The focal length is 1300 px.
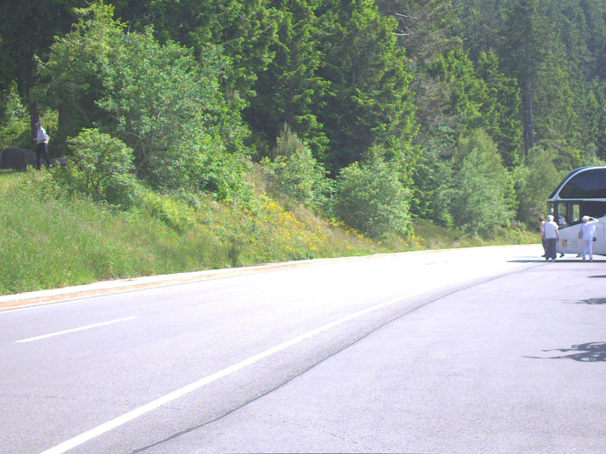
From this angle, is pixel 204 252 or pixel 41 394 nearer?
pixel 41 394

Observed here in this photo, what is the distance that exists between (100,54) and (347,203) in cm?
2529

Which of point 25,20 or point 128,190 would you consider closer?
point 128,190

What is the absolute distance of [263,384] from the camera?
444 inches

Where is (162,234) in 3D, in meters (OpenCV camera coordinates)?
(-4.31, 0.23, 39.79)

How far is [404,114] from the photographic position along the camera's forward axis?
73.4 meters

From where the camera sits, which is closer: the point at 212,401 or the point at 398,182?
the point at 212,401

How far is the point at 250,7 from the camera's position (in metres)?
55.8

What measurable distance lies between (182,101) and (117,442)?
128 feet

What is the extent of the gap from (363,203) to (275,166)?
8.42m

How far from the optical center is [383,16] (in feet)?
242

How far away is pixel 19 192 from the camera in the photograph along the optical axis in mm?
39635

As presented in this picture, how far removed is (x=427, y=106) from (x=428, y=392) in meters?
67.7

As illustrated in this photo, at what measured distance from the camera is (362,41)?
7482cm

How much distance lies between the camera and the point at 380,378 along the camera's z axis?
1149 cm

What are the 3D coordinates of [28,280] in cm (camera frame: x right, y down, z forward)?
(-629, 121, 2980)

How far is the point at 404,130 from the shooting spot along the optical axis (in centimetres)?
7377

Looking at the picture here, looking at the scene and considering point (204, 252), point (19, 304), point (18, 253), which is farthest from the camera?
point (204, 252)

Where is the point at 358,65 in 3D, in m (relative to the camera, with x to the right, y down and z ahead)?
(3.17, -9.16, 73.89)

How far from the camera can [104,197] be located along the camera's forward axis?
1572 inches

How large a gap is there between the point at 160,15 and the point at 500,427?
47.4 meters

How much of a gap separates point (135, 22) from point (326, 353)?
44.2m

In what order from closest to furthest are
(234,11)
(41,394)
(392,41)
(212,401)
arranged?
(212,401) → (41,394) → (234,11) → (392,41)
